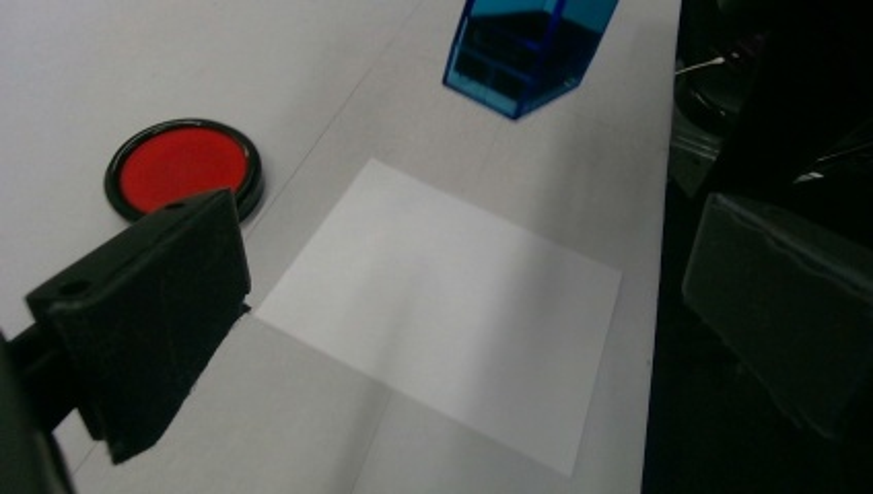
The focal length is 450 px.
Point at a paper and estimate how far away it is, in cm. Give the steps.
Position in the image: (437, 297)
Endpoints: (314, 239), (594, 374)
Size in the image = sqrt((594 - 314)^2 + (374 - 239)^2) = 311 px
Physical size: about 14.5 cm
Depth = focal length * physical size / size in the image = 450 * 14.5 / 311 = 21.0 cm
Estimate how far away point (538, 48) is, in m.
0.092
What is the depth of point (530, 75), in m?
0.095
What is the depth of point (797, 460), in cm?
18.8
